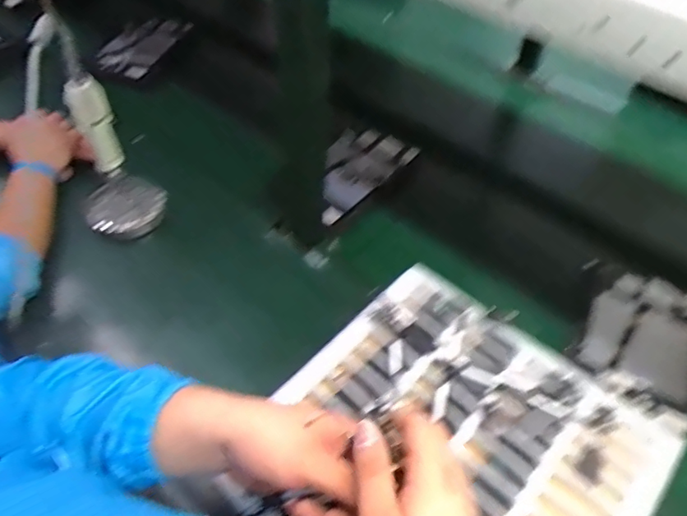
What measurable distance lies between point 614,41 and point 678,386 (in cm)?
50.1

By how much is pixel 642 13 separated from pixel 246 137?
1013mm

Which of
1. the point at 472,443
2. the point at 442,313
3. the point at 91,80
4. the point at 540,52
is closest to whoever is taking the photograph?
the point at 472,443

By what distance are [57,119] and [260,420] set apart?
736 mm

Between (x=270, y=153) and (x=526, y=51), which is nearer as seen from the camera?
(x=526, y=51)

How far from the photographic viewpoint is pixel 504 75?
4.008ft

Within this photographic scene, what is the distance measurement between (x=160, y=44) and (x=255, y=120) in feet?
0.91

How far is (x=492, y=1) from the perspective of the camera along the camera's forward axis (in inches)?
17.41

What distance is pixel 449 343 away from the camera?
1.986ft

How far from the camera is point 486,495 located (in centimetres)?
51.2

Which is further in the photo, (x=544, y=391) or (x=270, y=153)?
(x=270, y=153)

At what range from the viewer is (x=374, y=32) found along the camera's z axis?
1472mm

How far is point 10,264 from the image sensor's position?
2.182 feet

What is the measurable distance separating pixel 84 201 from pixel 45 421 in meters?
0.52

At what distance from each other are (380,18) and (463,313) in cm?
109.7

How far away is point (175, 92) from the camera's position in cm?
115.9

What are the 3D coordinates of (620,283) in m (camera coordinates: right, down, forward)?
(0.411, 0.037, 0.785)

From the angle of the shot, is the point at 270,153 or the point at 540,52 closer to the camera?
the point at 540,52

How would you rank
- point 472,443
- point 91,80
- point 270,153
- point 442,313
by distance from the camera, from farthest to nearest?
point 270,153 > point 91,80 > point 442,313 > point 472,443

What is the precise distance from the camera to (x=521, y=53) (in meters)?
1.18

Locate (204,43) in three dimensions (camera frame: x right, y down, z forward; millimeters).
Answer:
(-302, -465, 1147)

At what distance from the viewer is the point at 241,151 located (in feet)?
4.25

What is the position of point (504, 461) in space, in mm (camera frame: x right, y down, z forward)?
(160, 202, 526)
